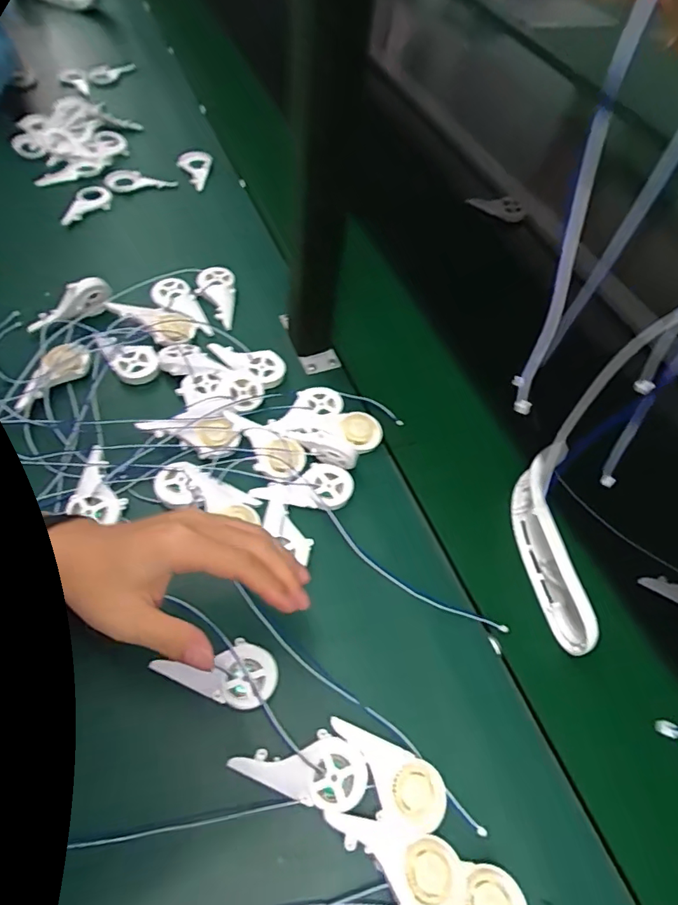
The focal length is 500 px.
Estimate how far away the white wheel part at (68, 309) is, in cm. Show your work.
Endpoints: (27, 327), (105, 306)
Real span: about 8.8 cm
Apparent span = sqrt((105 - 27)^2 + (327 - 306)^2) = 81 px
Distance = focal length * real span / apparent span = 500 * 8.8 / 81 = 54.3 cm
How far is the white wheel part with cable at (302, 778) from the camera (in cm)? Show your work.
Endpoints: (232, 758), (354, 809)
Real span: about 9.4 cm
Apparent span = sqrt((354 - 232)^2 + (809 - 758)^2) = 132 px
Distance = focal length * real span / apparent span = 500 * 9.4 / 132 = 35.6 cm
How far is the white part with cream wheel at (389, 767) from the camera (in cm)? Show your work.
Endpoints: (331, 727), (445, 784)
Real span: about 8.8 cm
Apparent span = sqrt((445 - 331)^2 + (784 - 727)^2) = 127 px
Distance = focal length * real span / apparent span = 500 * 8.8 / 127 = 34.6 cm
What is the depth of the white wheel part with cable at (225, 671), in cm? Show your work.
Endpoints: (154, 660), (257, 708)
Real span: about 8.6 cm
Apparent span = sqrt((257 - 154)^2 + (708 - 660)^2) = 114 px
Distance = focal length * real span / apparent span = 500 * 8.6 / 114 = 37.7 cm
